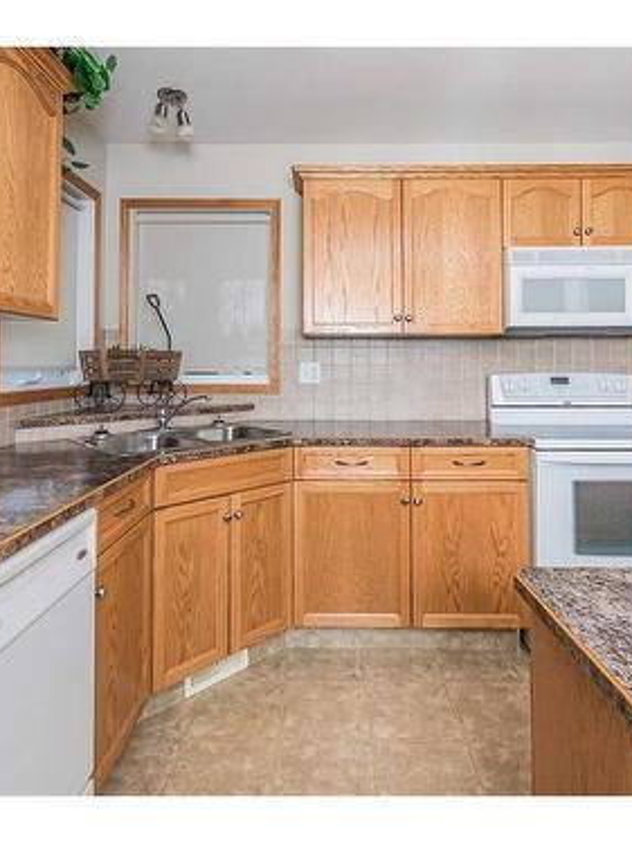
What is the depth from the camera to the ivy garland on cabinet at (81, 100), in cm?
181.0
